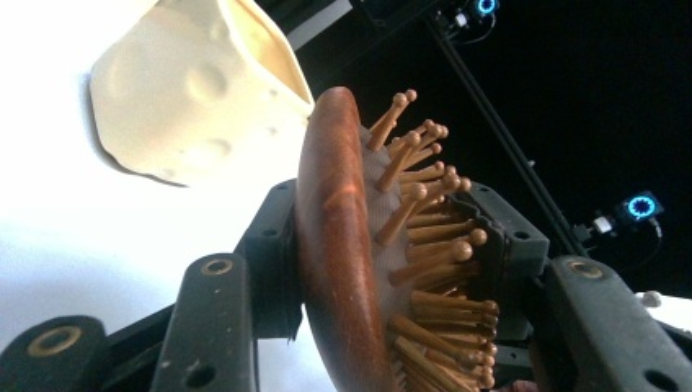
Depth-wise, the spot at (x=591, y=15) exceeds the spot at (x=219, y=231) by 86 centimeters.
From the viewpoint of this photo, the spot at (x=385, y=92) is 141 centimeters away.
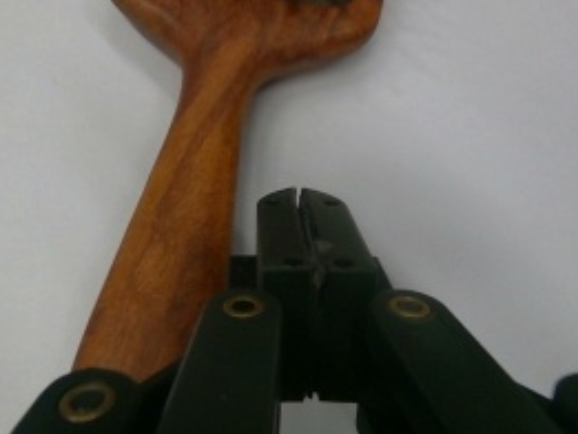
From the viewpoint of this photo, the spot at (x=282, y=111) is 14 centimeters away.
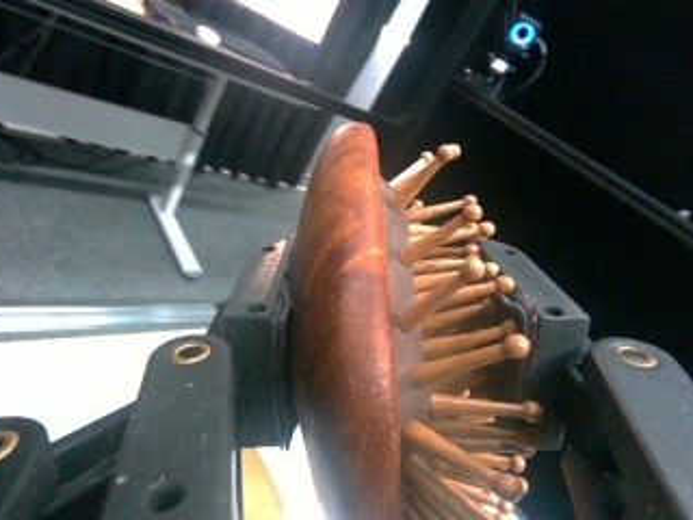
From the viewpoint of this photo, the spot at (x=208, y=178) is 233 centimeters away.
